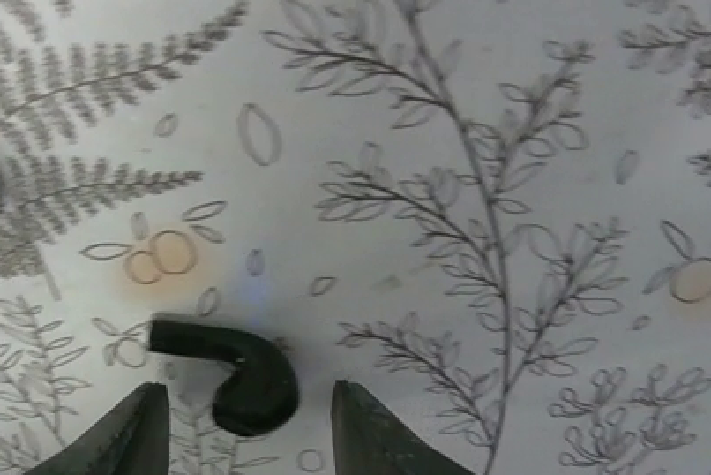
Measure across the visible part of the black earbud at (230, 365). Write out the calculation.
Physical size ≈ 2.8 cm
Opposite edges: (190, 320), (282, 424)
Size in the image = √((282 − 190)² + (424 − 320)²) = 139 px
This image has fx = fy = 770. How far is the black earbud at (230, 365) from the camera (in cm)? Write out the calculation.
Distance = focal length × physical size / size in the image = 770 × 2.8 / 139 = 15.5 cm
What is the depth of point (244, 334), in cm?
14.5
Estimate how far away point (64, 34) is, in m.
0.118
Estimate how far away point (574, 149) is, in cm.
12.4
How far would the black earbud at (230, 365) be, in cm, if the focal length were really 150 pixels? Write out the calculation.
Distance = focal length × physical size / size in the image = 150 × 2.8 / 139 = 3.0 cm
